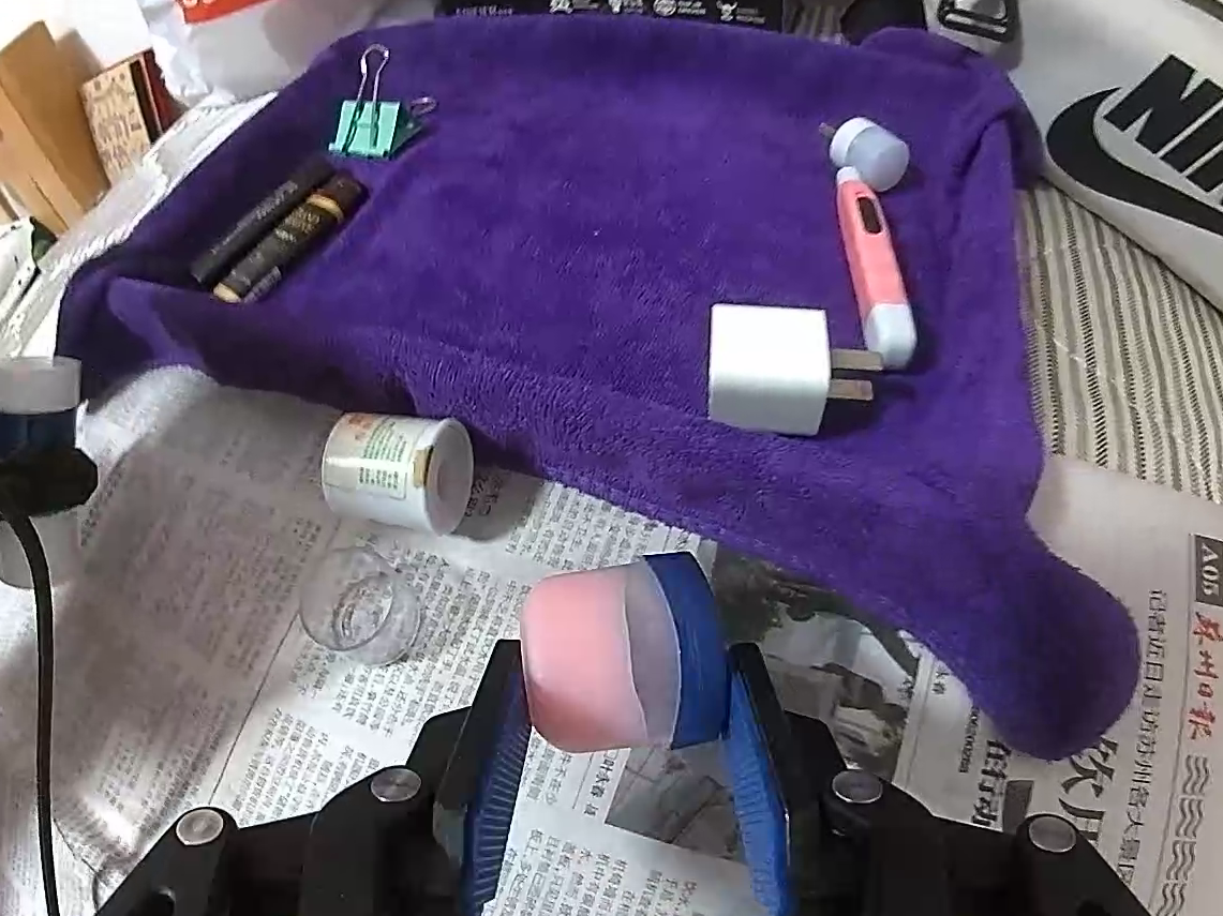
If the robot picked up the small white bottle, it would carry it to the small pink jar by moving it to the right in the frame.
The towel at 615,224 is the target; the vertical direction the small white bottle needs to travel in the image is up.
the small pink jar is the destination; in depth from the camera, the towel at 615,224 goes closer
